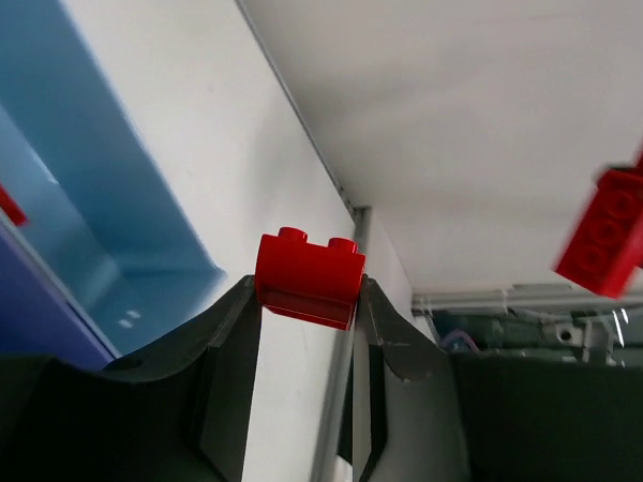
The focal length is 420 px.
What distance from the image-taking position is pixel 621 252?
0.709ft

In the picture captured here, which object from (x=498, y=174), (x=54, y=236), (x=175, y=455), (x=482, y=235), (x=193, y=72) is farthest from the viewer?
(x=482, y=235)

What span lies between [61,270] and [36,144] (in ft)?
0.216

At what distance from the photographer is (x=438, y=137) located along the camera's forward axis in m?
0.569

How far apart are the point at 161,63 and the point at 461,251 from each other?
605 mm

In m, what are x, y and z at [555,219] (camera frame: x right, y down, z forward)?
(0.365, -0.034, 0.655)

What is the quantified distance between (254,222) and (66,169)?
0.198 m

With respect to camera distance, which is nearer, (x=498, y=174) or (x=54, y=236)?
(x=54, y=236)

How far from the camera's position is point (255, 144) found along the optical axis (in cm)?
41.7

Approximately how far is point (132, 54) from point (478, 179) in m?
0.492

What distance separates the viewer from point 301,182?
50.1 centimetres

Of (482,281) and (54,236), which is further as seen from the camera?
(482,281)

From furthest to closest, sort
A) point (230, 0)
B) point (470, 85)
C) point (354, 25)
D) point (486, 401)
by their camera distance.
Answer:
point (470, 85) > point (354, 25) > point (230, 0) > point (486, 401)

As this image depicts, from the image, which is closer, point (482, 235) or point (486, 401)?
point (486, 401)

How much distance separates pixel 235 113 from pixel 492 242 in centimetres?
52.0

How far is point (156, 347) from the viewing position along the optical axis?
0.084m

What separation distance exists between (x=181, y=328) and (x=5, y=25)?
16.6cm

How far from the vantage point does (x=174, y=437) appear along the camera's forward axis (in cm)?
6.5

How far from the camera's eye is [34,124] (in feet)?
0.662

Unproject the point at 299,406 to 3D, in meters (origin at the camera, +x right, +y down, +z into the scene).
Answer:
(-0.023, 0.173, 0.438)

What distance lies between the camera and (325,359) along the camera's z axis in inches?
19.97

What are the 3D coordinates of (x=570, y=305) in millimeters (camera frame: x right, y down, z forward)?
(463, 121, 782)

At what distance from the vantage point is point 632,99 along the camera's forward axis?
18.90 inches
